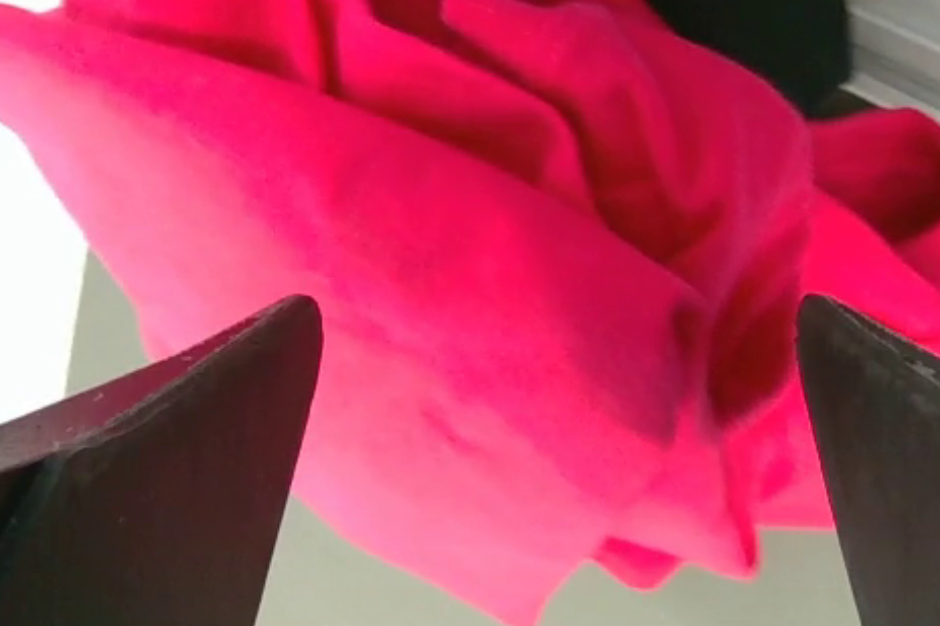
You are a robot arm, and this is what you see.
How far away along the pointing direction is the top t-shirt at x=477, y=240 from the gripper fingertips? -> Estimated 0.4in.
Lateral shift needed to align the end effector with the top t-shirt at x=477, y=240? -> 0.6in left, approximately.
